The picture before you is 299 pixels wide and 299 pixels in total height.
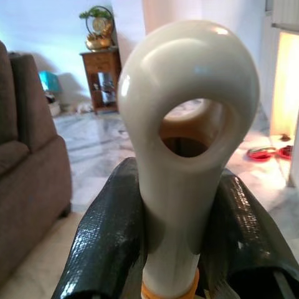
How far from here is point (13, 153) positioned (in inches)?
36.39

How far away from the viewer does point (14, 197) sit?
916 mm

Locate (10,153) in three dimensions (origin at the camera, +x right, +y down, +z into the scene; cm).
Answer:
(-50.2, 1.4, 91.2)

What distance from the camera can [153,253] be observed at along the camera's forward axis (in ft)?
0.261

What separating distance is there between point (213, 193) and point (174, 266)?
1.23 inches

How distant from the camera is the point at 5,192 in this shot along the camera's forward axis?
2.896 ft

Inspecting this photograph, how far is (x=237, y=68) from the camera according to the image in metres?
0.081

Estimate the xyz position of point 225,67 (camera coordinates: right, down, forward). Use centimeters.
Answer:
(2.4, -2.6, 7.9)

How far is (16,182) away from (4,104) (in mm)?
286

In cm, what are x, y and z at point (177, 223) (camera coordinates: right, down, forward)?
(0.7, 2.0, 6.8)

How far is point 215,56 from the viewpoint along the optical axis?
78 mm

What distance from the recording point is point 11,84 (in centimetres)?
94.2

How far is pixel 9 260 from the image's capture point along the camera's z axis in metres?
0.930

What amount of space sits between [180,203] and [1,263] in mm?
1060

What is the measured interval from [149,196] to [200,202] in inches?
0.51

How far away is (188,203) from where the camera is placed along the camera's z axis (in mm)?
63
